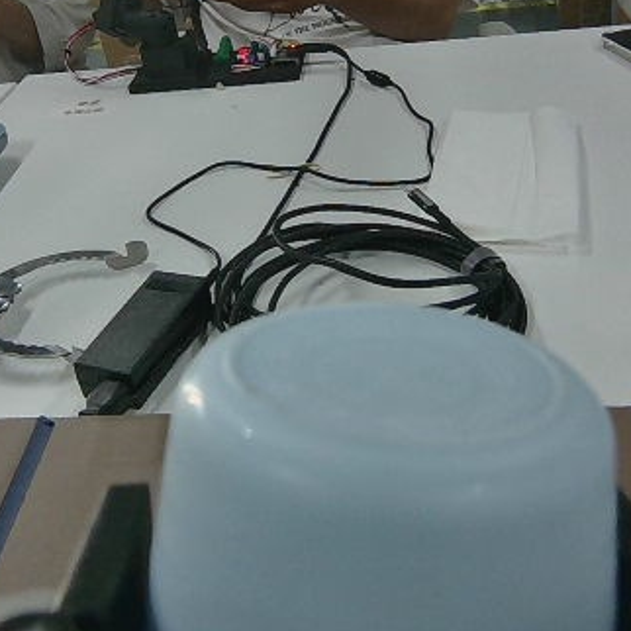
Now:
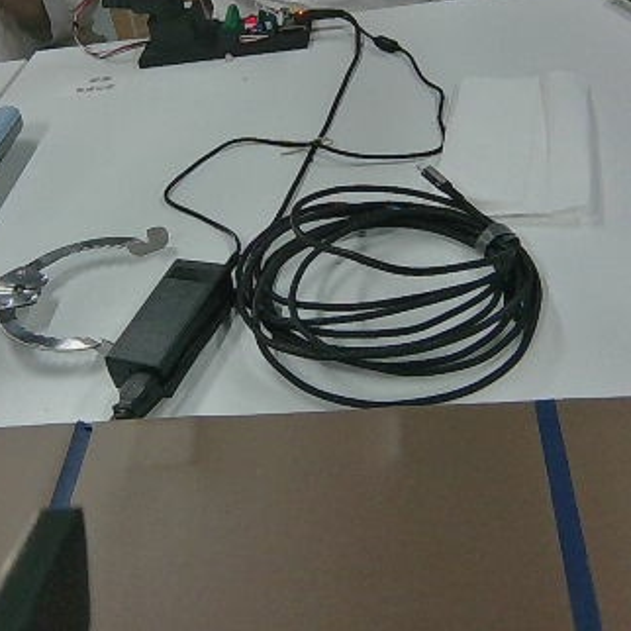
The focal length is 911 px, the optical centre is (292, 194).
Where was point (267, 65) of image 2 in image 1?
[257, 95]
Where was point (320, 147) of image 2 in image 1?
[307, 172]
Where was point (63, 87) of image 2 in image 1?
[51, 109]
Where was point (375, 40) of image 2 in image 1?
[367, 74]
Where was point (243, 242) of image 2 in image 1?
[224, 258]
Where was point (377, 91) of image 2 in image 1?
[367, 121]
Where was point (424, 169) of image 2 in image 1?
[411, 192]
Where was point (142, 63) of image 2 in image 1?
[131, 89]
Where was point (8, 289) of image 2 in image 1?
out of view
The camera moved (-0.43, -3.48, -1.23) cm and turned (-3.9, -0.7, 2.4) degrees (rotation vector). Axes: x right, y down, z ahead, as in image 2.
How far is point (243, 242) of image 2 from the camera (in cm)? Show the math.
In image 1: (224, 258)
Lens distortion: small
Corrected for the turn = (224, 258) rotated by (3.9, 0.7, -2.4) degrees = (237, 198)
Shift in y = 198 − 242 = -44 px
Pixels from centre = 198 − 194 = 4 px
Depth = (focal length × move down − pixels from centre × move ahead) / shift = (911 × (-3.48) − 4 × (-1.23)) / (-44) = (-3170.28 − (-4.92)) / (-44) = -3165.36 / (-44) = 71.9 cm
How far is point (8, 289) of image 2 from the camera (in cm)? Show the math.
In image 1: out of view, so can't triangulate
Depth ≈ 69.4 cm
